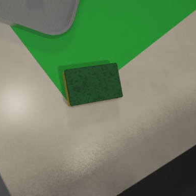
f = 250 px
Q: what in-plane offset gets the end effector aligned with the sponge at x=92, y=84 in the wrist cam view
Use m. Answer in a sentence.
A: To aim the arm at the sponge at x=92, y=84, jog it 0.002 metres left and 0.009 metres up.
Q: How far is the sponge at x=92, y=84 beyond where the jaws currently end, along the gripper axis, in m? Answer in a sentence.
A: The along-axis distance from the fingertips to the sponge at x=92, y=84 works out to 0.297 metres.
